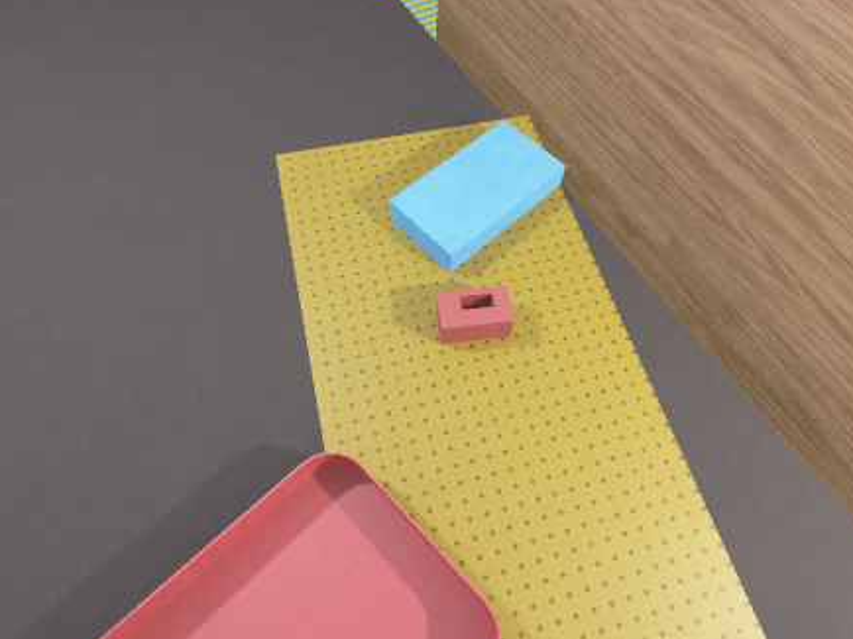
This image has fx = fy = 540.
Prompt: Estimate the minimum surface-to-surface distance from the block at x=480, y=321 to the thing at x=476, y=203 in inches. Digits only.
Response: 1.5

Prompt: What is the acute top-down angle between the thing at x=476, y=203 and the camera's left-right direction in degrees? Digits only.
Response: 43

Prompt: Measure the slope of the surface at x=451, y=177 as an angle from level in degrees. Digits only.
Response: 0

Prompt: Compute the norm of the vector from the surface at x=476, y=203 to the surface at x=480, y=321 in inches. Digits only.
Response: 5.0

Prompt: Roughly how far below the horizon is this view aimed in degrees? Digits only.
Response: 63

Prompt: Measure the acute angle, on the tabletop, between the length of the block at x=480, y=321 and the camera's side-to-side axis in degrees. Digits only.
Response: 7

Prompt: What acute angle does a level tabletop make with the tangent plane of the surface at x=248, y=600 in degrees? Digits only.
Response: 0

